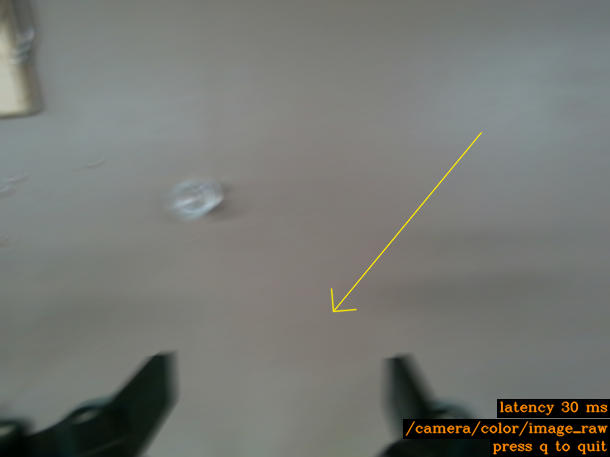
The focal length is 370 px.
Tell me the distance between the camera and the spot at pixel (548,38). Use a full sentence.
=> The camera is separated from the spot at pixel (548,38) by 19.1 inches.
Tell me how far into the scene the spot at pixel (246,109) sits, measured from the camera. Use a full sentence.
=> From where the picture was taken, the spot at pixel (246,109) is about 20.0 inches away.
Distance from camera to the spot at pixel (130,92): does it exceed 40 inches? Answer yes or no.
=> no
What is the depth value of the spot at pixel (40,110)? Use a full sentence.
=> The camera sees the spot at pixel (40,110) at a depth of 20.1 inches.
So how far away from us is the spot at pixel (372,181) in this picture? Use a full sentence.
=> Looking through the camera, the spot at pixel (372,181) is about 20.6 inches away.
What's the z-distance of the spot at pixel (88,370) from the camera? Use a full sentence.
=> Along the camera's viewing axis, the spot at pixel (88,370) is 23.0 inches out.
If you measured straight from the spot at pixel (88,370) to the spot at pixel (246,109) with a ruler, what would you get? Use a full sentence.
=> The spot at pixel (246,109) lies at a distance from the spot at pixel (88,370) of about 18.9 inches.
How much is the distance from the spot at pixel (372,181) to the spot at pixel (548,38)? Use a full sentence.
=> The actual distance between the spot at pixel (372,181) and the spot at pixel (548,38) is close to 11.7 inches.
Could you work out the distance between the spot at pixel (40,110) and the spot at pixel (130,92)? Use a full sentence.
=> The spot at pixel (130,92) lies at a distance from the spot at pixel (40,110) of about 5.1 inches.
